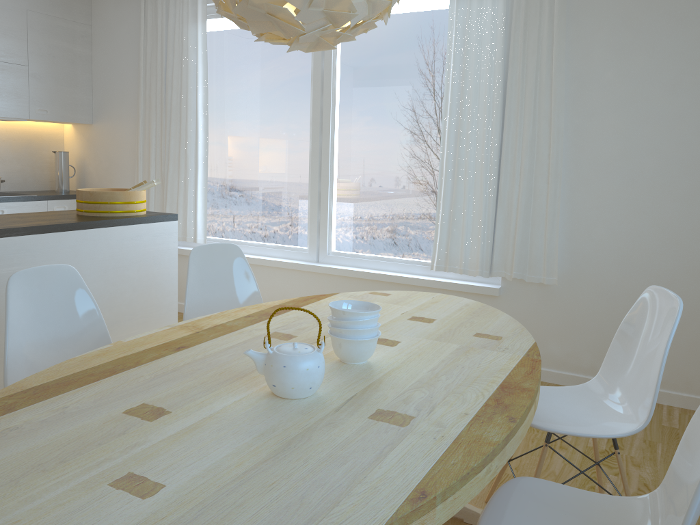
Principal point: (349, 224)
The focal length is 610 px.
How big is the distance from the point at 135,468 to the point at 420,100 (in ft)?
10.8

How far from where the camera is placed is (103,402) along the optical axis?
137 centimetres

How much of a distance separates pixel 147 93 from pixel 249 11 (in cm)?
376

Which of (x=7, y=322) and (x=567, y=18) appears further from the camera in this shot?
(x=567, y=18)

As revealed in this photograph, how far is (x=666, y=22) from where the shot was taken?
3.22 m

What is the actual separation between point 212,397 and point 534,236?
2572 millimetres

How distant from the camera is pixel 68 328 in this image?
7.01 feet

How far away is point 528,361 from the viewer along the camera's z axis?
5.76ft

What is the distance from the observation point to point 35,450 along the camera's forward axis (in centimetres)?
114

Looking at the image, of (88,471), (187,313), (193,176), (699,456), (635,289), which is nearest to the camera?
(88,471)

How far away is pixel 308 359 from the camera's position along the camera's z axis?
1414 mm

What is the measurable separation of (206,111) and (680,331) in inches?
141

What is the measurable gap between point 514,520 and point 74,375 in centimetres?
114

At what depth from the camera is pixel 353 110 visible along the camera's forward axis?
4.24 m

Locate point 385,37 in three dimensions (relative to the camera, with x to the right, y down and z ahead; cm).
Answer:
(24, -126, 409)

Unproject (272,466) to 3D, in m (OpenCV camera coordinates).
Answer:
(-0.14, 0.45, 1.11)

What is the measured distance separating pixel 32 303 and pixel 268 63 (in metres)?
2.95

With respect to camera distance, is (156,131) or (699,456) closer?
(699,456)

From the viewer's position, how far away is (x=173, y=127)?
15.7 feet

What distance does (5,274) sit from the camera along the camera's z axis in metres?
2.69

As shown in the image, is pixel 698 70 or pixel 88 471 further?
pixel 698 70

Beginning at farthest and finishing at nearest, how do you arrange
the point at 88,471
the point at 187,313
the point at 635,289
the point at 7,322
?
the point at 635,289
the point at 187,313
the point at 7,322
the point at 88,471

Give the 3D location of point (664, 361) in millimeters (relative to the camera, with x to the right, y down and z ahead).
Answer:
(964, 423, 1857)
